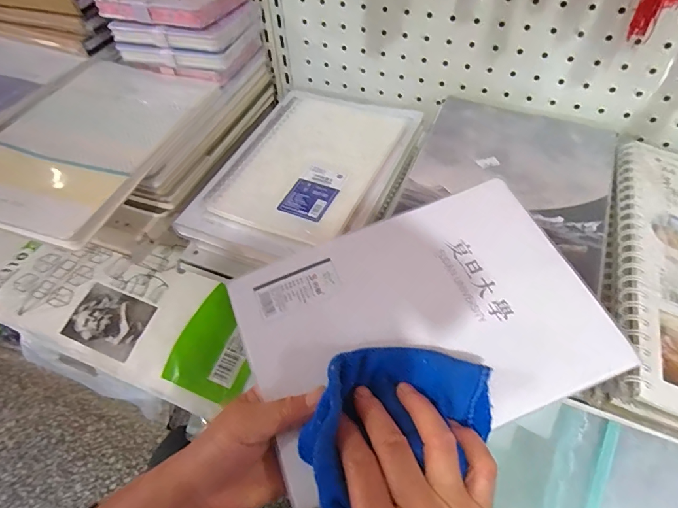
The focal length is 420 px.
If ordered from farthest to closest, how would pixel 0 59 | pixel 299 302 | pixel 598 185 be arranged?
pixel 0 59 → pixel 598 185 → pixel 299 302

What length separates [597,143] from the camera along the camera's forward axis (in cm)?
43.0

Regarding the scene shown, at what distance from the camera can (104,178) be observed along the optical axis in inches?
15.36

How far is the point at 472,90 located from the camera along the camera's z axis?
497 millimetres

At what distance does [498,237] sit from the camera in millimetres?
343

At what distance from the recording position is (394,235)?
0.350 meters

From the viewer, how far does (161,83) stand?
50.6 centimetres

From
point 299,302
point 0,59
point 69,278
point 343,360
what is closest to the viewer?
point 343,360

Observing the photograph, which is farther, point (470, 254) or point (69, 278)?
point (69, 278)

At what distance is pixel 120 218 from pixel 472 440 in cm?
40.1

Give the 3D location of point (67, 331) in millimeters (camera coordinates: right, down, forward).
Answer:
(-374, 106, 575)

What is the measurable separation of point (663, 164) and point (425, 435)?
0.383 m

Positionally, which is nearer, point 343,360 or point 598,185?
point 343,360

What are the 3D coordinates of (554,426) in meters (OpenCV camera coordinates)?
(0.253, 0.203, 0.495)

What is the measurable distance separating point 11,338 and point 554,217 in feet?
3.801

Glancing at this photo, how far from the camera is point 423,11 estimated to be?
452 millimetres

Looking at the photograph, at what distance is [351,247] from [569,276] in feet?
0.545

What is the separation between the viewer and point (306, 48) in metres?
0.534

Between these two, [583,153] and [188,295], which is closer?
[583,153]

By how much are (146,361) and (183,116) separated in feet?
1.050

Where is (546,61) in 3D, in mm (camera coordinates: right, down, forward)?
(216, -201, 445)

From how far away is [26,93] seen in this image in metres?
0.462

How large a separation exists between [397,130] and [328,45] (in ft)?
0.478
